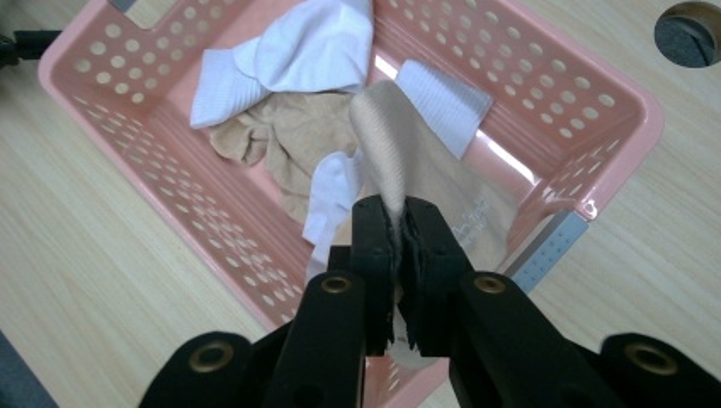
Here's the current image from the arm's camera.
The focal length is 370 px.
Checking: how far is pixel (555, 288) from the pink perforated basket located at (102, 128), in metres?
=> 0.305 metres
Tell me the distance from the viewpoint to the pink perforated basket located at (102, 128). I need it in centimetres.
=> 22.3 centimetres
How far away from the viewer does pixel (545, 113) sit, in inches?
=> 9.3 inches
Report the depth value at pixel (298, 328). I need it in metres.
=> 0.060 metres
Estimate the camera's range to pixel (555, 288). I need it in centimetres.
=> 24.5 centimetres
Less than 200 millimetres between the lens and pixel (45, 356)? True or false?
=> false
